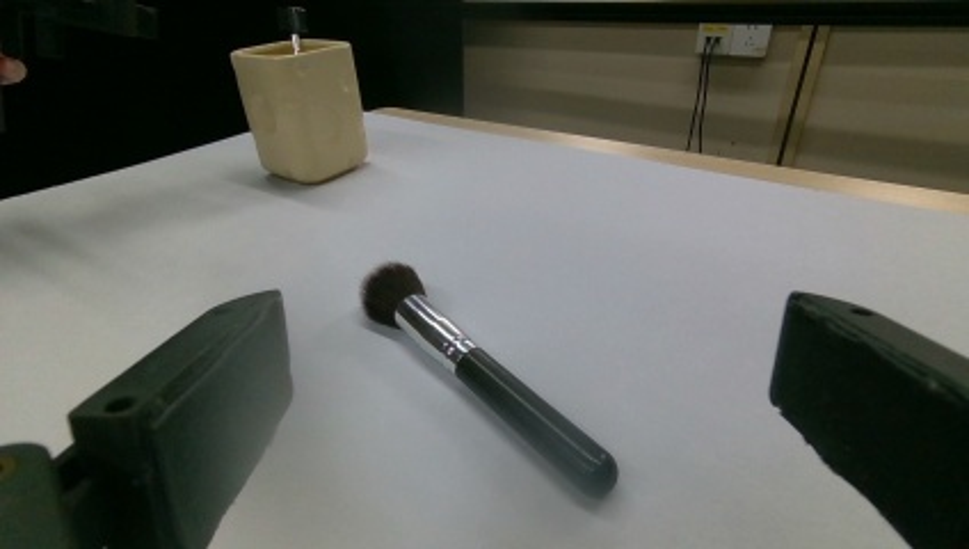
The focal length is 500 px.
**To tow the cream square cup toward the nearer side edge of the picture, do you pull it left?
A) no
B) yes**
B)

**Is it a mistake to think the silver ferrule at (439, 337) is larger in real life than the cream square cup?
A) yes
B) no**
A)

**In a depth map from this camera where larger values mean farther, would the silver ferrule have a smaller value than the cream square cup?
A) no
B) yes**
B)

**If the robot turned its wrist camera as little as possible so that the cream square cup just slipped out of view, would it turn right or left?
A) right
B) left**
A)

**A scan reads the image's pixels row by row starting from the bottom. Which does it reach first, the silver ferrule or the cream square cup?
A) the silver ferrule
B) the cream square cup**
A)

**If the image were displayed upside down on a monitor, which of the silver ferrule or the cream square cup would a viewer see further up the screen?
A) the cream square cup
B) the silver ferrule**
B)

